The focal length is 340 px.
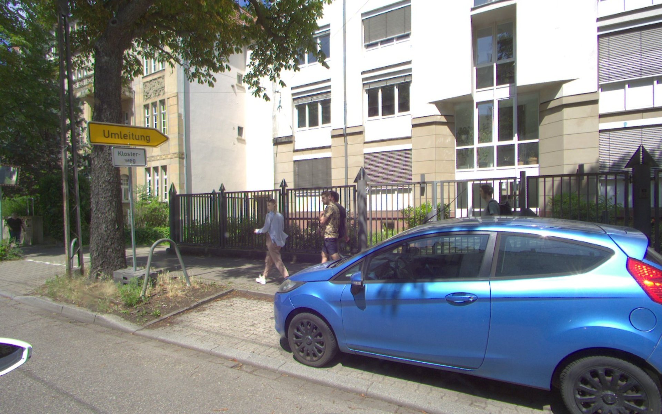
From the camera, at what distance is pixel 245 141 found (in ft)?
84.9

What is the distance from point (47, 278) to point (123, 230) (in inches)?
117

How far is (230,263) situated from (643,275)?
8.70 metres

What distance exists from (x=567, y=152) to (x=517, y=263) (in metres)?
11.0

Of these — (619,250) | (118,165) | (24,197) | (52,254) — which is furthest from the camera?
(24,197)

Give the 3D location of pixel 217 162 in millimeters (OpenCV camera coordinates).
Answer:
(-7885, -3398, 23499)

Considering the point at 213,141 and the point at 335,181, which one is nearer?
the point at 335,181

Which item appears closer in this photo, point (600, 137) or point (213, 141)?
point (600, 137)

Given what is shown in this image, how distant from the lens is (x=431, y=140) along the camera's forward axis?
13413 millimetres

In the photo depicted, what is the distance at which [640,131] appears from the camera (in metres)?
10.5

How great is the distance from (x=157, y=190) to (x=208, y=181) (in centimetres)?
328

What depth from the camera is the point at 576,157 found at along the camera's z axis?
11.2 m

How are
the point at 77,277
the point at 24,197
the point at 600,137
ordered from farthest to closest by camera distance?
the point at 24,197 > the point at 600,137 > the point at 77,277

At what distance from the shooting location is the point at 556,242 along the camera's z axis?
2.66 meters

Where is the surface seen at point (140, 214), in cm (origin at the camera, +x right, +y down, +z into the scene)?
(-1131, 4, 2007)

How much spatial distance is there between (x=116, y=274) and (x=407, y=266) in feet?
17.5

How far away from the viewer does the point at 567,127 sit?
11285mm

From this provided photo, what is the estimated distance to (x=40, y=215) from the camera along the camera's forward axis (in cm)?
1725

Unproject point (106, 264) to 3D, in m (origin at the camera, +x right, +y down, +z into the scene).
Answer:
(-4.42, 0.97, 6.65)

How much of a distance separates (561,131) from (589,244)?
11015mm

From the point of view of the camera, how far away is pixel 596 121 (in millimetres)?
10940

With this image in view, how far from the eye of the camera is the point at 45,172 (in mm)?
18094

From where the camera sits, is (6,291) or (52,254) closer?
(6,291)
